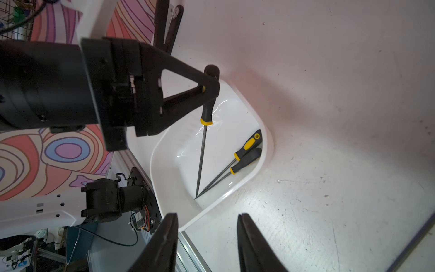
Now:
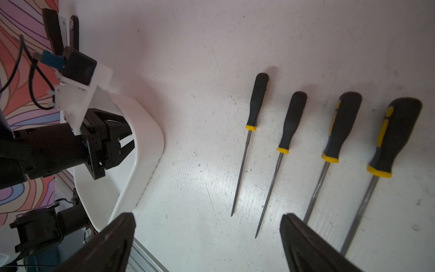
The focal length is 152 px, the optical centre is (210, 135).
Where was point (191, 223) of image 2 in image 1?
[288, 262]
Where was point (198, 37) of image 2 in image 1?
[365, 39]
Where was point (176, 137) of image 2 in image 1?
[291, 152]
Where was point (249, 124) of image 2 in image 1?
out of view
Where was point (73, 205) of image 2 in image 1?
[128, 183]
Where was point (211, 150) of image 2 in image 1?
[353, 184]
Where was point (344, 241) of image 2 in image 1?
out of view
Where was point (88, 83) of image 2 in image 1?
moved
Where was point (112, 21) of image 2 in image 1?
[226, 13]
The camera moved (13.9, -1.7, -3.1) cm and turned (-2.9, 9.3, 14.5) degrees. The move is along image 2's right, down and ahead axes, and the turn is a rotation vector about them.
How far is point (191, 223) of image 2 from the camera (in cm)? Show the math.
In image 1: (288, 262)
Lens distortion: small, but non-square pixels can throw off triangulation
Depth ~ 26.1 cm
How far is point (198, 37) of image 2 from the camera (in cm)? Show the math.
In image 1: (365, 39)
Lens distortion: small, but non-square pixels can throw off triangulation
Depth ~ 23.0 cm
